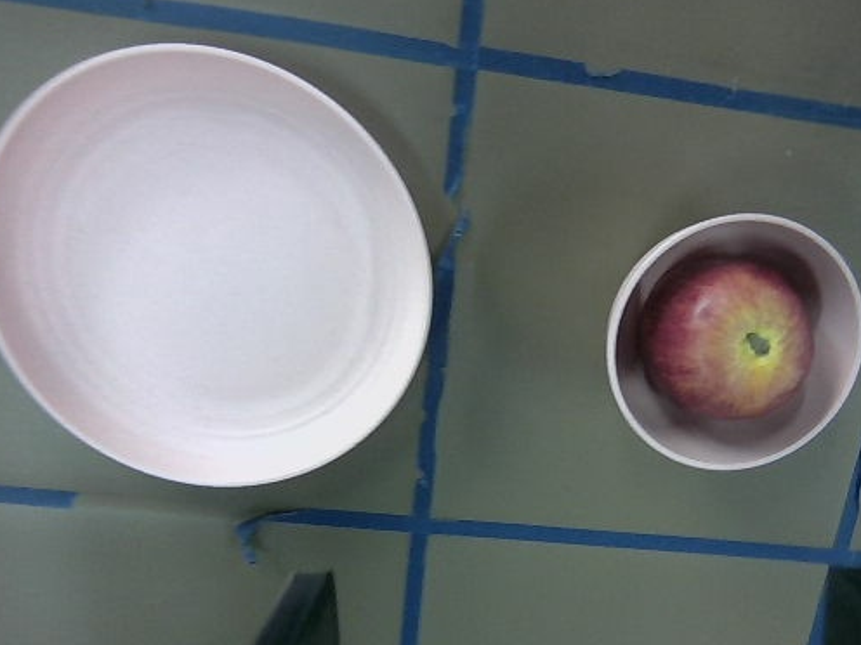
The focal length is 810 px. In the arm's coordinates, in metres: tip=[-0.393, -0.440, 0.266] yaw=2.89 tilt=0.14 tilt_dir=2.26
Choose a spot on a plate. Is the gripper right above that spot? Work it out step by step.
Plate: at (198, 248)
Where the gripper would land: (495, 324)
Offset right in the image: about -0.138 m
Offset up in the image: about 0.043 m
Image right, in the arm's axes = (cos(yaw), sin(yaw)) = (cos(2.89), sin(2.89)) = (-0.969, 0.249)
Image up, in the arm's axes = (-sin(yaw), cos(yaw)) = (-0.249, -0.969)
Move = offset right * image right + offset up * image up = -0.138 * (-0.969, 0.249) + 0.043 * (-0.249, -0.969) = (0.123, -0.076) m
Target = tip + move = (-0.393, -0.440) + (0.123, -0.076) = (-0.270, -0.516) m
Length of the move = sqrt(0.123^2 + (-0.076)^2) = 0.145 m
Lined up (within 0.02 m)? 0.145 >= 0.02, so no
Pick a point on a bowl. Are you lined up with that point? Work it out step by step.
Bowl: at (691, 439)
Where the gripper would land: (495, 324)
Offset right in the image: about 0.091 m
Offset up in the image: about -0.052 m
Image right, in the arm's axes = (cos(yaw), sin(yaw)) = (cos(2.89), sin(2.89)) = (-0.969, 0.249)
Image up, in the arm's axes = (-sin(yaw), cos(yaw)) = (-0.249, -0.969)
Move = offset right * image right + offset up * image up = 0.091 * (-0.969, 0.249) + (-0.052) * (-0.249, -0.969) = (-0.075, 0.073) m
Target = tip + move = (-0.393, -0.440) + (-0.075, 0.073) = (-0.468, -0.367) m
Length of the move = sqrt((-0.075)^2 + 0.073^2) = 0.105 m
Lined up (within 0.02 m)? 0.105 >= 0.02, so no
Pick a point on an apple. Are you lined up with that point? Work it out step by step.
Apple: at (726, 335)
Where the gripper would land: (495, 324)
Offset right in the image: about 0.096 m
Offset up in the image: about 0.004 m
Image right, in the arm's axes = (cos(yaw), sin(yaw)) = (cos(2.89), sin(2.89)) = (-0.969, 0.249)
Image up, in the arm's axes = (-sin(yaw), cos(yaw)) = (-0.249, -0.969)
Move = offset right * image right + offset up * image up = 0.096 * (-0.969, 0.249) + 0.004 * (-0.249, -0.969) = (-0.094, 0.020) m
Target = tip + move = (-0.393, -0.440) + (-0.094, 0.020) = (-0.487, -0.420) m
Length of the move = sqrt((-0.094)^2 + 0.020^2) = 0.096 m
Lined up (within 0.02 m)? 0.096 >= 0.02, so no
